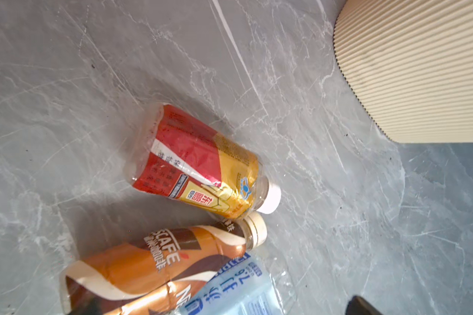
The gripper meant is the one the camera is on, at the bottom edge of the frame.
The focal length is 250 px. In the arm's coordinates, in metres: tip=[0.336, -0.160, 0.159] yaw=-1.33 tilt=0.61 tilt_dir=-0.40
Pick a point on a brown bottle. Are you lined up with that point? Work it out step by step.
Brown bottle: at (147, 274)
Where the gripper would land if lowered vertically: (170, 245)
Gap right in the picture ≈ -0.017 m
Gap up in the picture ≈ -0.014 m
Picture right, in the arm's axes = (cos(yaw), sin(yaw)) = (cos(-1.33), sin(-1.33)) = (0.238, -0.971)
Picture up, in the arm's axes = (-sin(yaw), cos(yaw)) = (0.971, 0.238)
Move = gap right * picture right + gap up * picture up = -0.017 * (0.238, -0.971) + (-0.014) * (0.971, 0.238) = (-0.018, 0.013) m
Goal = tip + move = (0.336, -0.160) + (-0.018, 0.013) = (0.318, -0.147) m
Length of the move = sqrt((-0.018)^2 + 0.013^2) = 0.022 m
Lined up (within 0.02 m)? 0.022 >= 0.02, so no
